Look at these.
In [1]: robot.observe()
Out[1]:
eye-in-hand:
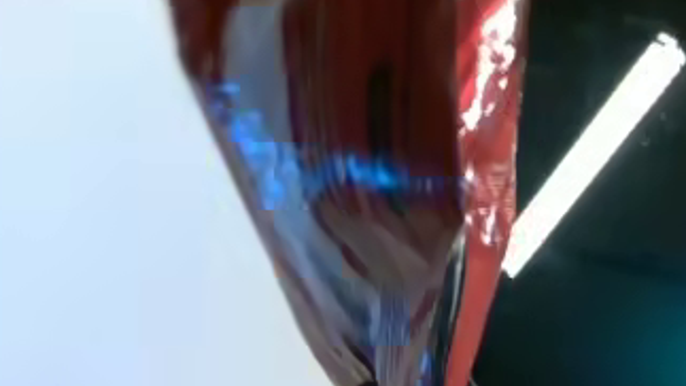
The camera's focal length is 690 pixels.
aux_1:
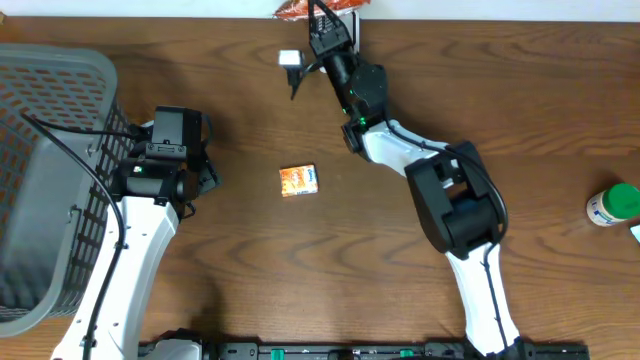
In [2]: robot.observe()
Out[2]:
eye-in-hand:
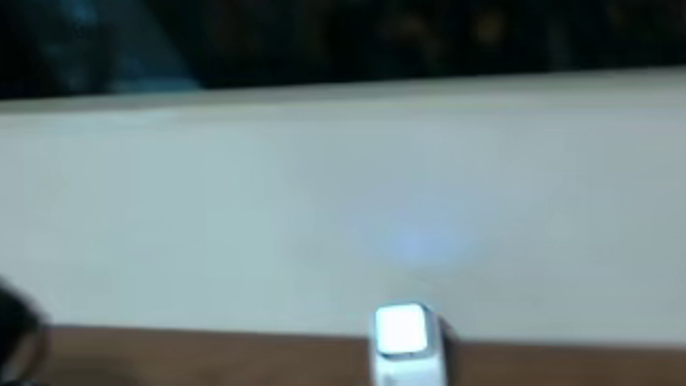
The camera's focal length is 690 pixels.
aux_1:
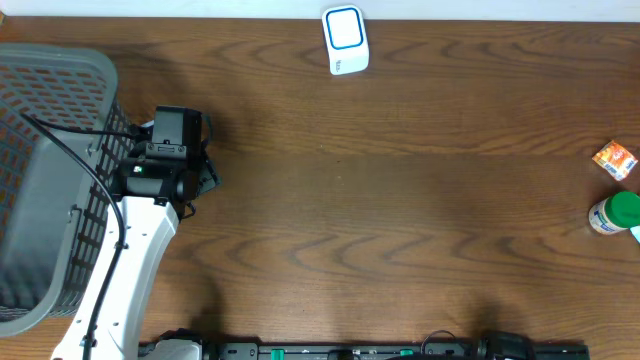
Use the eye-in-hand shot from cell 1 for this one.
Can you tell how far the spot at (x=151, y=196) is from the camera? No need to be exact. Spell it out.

two hundred sixty millimetres

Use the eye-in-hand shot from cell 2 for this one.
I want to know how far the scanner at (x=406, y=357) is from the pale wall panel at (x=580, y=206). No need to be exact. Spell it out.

three hundred two millimetres

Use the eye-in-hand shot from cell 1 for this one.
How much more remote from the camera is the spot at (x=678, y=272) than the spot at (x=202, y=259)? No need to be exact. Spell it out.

one hundred forty-one millimetres

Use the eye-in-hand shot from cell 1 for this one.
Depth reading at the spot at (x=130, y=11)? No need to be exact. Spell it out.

two hundred fifty-two millimetres

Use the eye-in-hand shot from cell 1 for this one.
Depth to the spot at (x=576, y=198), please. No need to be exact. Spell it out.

three hundred seventy-seven millimetres

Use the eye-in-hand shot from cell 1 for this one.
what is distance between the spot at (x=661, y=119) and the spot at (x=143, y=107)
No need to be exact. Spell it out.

two hundred ninety-seven millimetres

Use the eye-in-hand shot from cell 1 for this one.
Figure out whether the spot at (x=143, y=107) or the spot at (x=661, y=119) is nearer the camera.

the spot at (x=143, y=107)

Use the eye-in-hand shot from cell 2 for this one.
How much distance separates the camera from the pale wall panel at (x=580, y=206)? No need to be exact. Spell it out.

eight hundred eighty-five millimetres

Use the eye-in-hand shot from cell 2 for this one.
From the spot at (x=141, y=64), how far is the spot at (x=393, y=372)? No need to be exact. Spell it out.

five hundred fifty-eight millimetres

